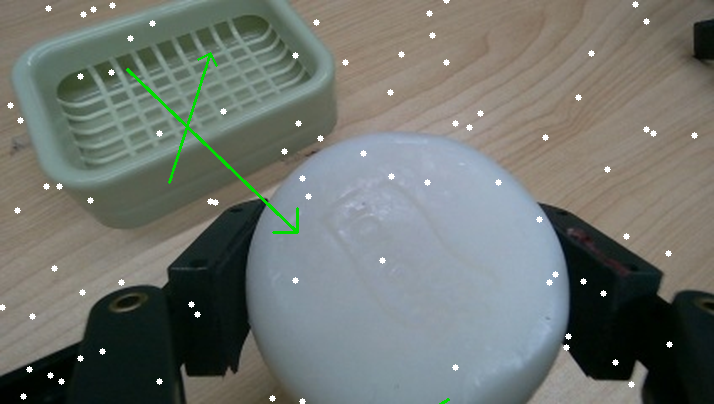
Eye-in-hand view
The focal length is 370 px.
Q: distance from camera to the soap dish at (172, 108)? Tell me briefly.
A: Depth: 16.6 cm.
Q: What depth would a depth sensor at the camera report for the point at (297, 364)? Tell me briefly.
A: The camera is 6.4 cm from the point at (297, 364).
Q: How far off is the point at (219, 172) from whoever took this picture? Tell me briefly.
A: Around 15.8 cm.
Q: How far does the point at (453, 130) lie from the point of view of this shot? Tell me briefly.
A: Close to 19.1 cm.
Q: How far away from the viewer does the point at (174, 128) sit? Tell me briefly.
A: 16.0 cm.
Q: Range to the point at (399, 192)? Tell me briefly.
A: Looks like 7.4 cm.
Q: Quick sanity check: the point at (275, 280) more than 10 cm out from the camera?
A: no
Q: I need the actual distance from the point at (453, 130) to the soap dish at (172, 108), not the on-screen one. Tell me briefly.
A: Somewhere around 13.7 cm.
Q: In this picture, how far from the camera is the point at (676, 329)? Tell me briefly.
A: About 6.0 cm from the camera.
